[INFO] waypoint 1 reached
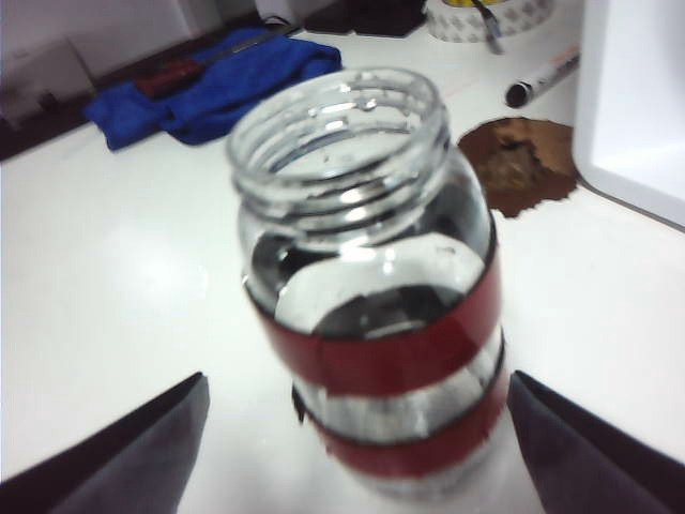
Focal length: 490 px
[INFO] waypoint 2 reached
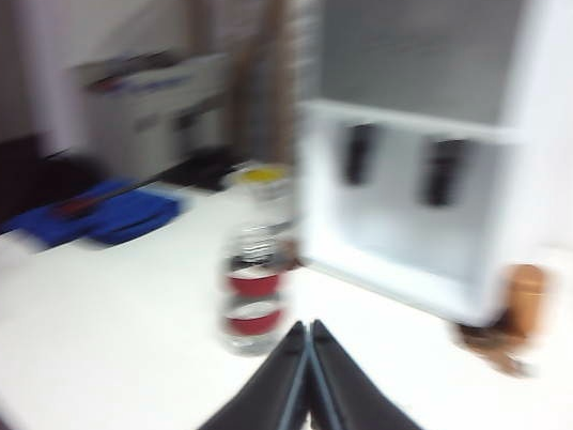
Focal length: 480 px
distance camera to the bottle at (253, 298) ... 47.0 cm.
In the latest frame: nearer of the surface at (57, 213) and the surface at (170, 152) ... The surface at (57, 213).
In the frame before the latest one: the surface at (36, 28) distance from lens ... 301.8 cm.
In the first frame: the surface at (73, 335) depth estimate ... 27.1 cm.
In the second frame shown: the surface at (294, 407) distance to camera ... 7.5 cm.
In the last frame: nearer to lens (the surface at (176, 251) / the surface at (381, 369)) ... The surface at (381, 369).
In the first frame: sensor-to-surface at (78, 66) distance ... 320.4 cm.
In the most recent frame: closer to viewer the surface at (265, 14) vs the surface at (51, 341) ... The surface at (51, 341).
